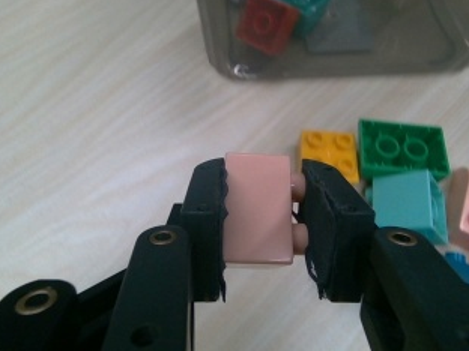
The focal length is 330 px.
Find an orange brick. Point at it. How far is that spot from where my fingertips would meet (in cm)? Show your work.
Where the fingertips would meet: at (263, 192), depth: about 11.4 cm
Orange brick: at (329, 150), depth: about 18.7 cm
Forward = object depth - fingertip depth = 18.7 - 11.4 = 7.3 cm
Right of the fingertips: about 4.4 cm
Down from the fingertips: about -1.9 cm
Straight-line distance = sqrt(forward^2 + right^2 + down^2) = sqrt(7.3^2 + 4.4^2 + (-1.9)^2) = 8.7 cm
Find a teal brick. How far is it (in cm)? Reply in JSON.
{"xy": [403, 206], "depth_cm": 16.8}
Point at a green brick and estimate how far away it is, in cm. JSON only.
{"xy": [403, 146], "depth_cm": 18.5}
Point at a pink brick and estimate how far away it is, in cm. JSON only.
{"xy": [259, 209], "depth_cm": 10.0}
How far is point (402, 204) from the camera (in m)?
0.169
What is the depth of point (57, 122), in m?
0.218
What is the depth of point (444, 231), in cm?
17.6
